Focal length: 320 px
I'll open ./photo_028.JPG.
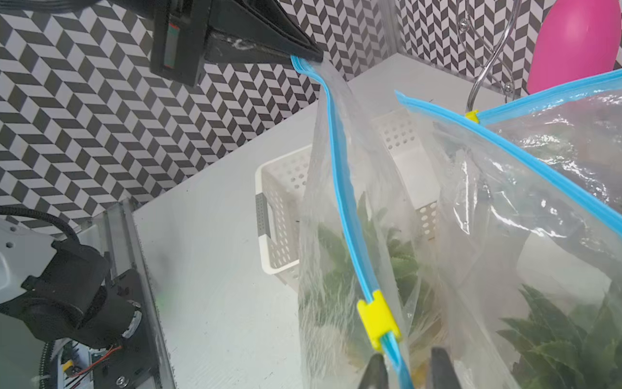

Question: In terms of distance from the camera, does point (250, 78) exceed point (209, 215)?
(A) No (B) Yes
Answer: (B)

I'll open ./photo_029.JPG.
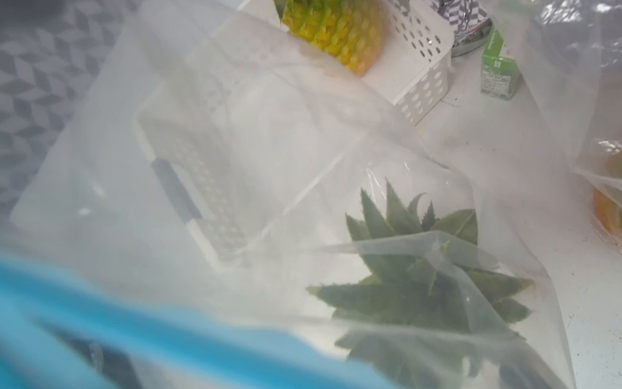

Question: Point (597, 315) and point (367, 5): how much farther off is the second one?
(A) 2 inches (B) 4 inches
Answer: (B)

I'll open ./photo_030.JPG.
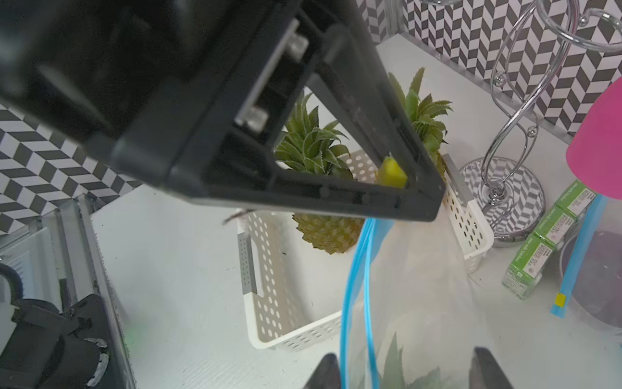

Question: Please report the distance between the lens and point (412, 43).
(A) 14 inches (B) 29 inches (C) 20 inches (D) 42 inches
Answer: (B)

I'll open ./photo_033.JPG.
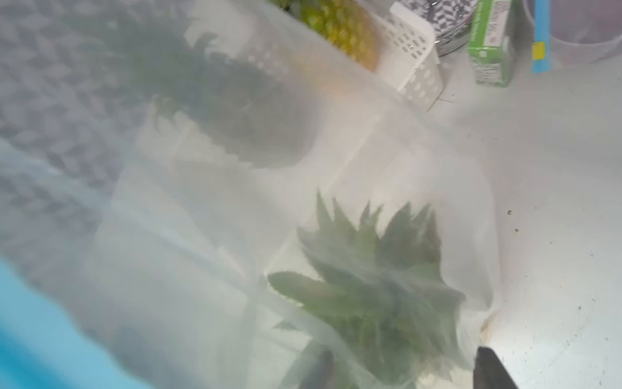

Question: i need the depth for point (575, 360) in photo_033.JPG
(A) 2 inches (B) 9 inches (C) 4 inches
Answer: (B)

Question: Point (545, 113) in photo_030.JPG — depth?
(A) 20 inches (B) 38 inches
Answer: (A)

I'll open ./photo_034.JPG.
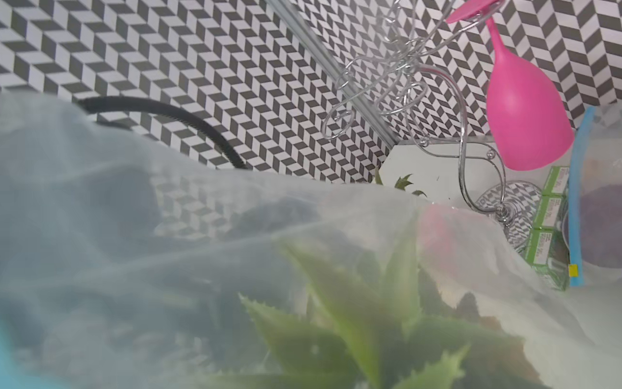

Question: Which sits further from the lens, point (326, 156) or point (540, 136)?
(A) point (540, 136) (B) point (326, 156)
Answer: (B)

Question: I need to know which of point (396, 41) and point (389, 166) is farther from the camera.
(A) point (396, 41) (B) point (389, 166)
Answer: (B)

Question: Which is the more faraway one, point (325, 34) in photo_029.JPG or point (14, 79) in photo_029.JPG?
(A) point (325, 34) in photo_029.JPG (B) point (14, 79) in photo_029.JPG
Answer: (B)

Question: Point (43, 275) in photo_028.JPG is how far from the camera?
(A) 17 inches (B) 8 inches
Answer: (A)

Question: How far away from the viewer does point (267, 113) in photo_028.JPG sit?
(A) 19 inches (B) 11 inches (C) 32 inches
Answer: (C)

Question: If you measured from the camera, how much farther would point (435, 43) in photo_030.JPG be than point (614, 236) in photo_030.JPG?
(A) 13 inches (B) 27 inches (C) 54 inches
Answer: (A)

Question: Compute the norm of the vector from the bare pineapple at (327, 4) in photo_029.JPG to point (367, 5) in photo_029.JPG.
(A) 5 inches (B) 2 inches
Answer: (B)

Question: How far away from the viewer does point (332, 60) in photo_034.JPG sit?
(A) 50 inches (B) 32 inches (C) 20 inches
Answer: (B)

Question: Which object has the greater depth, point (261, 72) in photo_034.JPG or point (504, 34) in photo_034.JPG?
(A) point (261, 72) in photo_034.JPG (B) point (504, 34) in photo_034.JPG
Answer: (A)

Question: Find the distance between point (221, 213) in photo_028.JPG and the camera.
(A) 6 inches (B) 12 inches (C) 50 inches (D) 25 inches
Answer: (D)

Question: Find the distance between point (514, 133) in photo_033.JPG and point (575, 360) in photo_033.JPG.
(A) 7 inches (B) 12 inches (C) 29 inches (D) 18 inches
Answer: (A)

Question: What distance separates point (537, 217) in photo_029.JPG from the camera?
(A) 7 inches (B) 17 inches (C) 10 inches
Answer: (C)

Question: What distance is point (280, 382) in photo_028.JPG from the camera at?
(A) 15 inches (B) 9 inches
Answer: (A)

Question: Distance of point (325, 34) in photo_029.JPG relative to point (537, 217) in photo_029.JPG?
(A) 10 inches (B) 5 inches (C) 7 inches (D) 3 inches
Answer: (A)

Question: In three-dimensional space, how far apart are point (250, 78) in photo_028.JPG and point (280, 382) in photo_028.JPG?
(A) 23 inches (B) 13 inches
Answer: (A)

